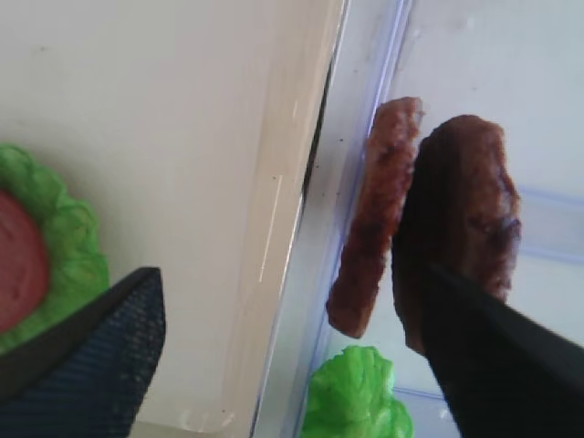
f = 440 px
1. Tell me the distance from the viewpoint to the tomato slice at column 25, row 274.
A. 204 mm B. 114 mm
A
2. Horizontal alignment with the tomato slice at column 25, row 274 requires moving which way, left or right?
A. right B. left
B
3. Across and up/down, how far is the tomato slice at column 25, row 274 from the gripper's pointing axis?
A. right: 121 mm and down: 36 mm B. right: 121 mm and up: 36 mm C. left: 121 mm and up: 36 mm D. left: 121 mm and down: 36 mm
D
